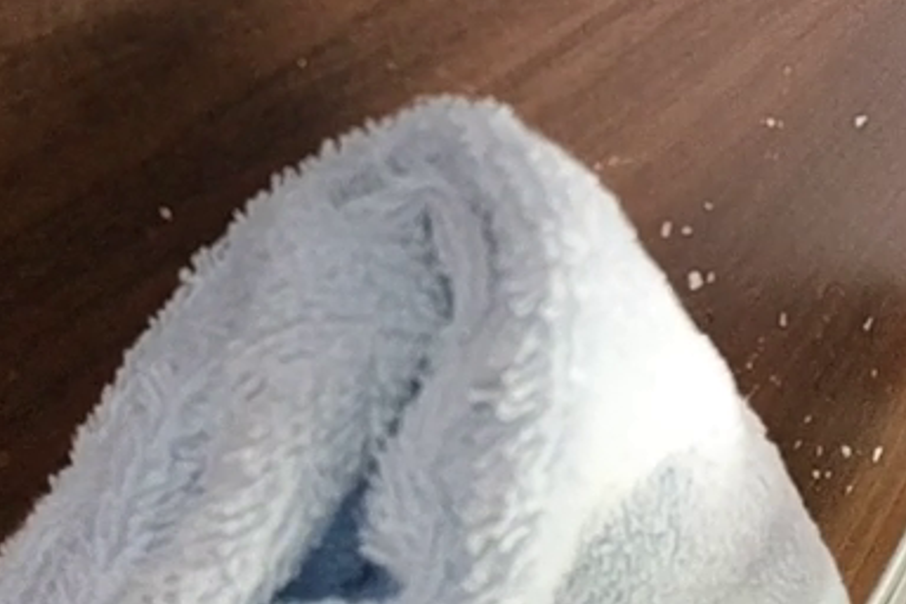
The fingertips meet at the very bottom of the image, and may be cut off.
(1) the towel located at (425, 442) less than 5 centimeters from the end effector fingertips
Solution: Yes
